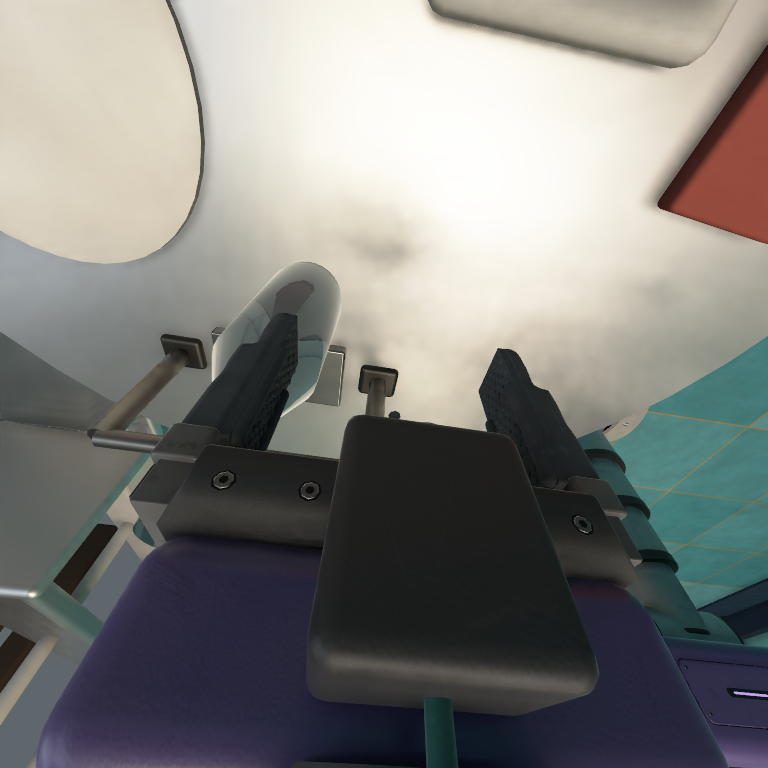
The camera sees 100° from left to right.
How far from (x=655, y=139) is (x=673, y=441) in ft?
5.754

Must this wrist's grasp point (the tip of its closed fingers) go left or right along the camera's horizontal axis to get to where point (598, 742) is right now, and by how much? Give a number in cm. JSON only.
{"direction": "right", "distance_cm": 2.4}

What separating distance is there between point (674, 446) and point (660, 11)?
6.124ft

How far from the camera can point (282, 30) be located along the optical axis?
0.665 feet

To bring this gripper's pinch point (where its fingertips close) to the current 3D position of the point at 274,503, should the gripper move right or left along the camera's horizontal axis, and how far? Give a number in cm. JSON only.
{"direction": "left", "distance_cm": 2.7}

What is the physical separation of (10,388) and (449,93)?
3.704ft

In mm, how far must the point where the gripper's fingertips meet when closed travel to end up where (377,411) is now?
166

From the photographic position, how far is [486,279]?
29.5 cm

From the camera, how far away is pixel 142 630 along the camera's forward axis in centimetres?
4.5

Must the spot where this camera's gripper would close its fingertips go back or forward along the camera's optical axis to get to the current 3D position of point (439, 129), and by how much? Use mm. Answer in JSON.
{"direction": "forward", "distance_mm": 72}

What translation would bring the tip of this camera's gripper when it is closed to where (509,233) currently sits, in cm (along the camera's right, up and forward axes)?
(10.2, 11.4, 11.3)

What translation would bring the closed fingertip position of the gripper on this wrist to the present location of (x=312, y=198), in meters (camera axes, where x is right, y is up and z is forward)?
(-0.064, 0.138, 0.103)

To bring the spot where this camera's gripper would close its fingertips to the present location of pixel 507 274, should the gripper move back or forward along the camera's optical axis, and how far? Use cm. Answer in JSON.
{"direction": "forward", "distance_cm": 13.4}

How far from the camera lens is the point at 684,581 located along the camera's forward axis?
7.806ft

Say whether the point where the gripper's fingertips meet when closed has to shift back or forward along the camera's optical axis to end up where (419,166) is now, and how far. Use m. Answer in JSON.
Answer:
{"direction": "forward", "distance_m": 0.086}

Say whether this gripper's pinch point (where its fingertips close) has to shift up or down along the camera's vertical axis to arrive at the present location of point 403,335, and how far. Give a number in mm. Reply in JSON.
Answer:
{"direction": "up", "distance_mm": 37}

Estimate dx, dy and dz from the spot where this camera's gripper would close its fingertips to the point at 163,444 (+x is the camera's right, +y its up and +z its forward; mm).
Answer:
(-60, -29, -78)

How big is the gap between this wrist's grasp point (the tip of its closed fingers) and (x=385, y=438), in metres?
0.108

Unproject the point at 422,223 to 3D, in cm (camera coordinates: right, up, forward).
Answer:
(3.3, 13.6, 26.8)

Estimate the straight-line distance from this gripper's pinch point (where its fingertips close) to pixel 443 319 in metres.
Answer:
0.181
